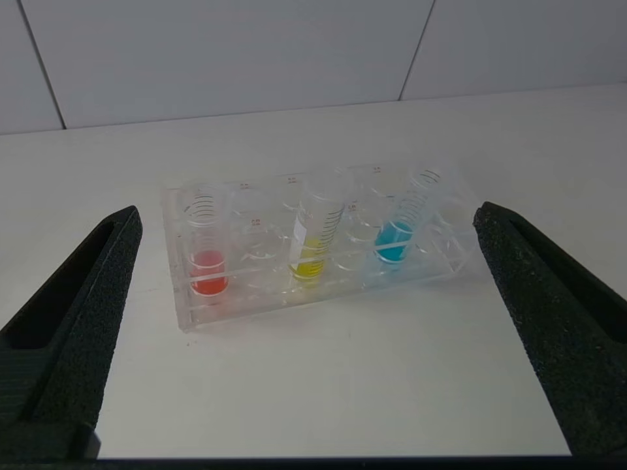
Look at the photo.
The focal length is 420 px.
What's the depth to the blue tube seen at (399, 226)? 37.7 cm
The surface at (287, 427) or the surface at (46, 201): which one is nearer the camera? The surface at (287, 427)
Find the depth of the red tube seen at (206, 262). 31.0 cm
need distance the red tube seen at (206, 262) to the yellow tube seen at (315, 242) 8.6 cm
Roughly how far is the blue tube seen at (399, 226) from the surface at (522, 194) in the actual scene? 18.7 cm
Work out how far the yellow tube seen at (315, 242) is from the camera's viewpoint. 33.7 cm
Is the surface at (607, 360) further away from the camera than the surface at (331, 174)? No
